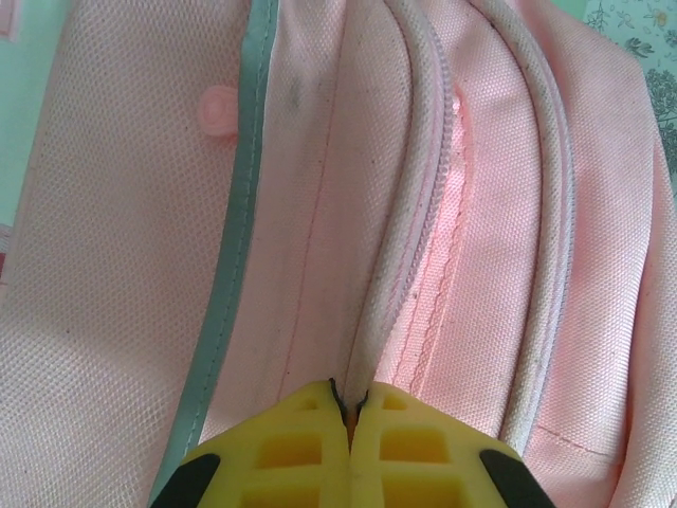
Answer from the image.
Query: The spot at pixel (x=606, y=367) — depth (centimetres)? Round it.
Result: Its depth is about 12 centimetres.
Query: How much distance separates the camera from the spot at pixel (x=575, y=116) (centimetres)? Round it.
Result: About 13 centimetres.
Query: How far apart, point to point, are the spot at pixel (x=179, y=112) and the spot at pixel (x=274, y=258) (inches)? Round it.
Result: I get 2 inches.
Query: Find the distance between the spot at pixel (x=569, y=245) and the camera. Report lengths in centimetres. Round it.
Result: Its depth is about 12 centimetres.
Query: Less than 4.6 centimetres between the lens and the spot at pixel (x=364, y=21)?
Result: no
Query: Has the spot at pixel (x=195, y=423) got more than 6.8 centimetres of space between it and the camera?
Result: yes
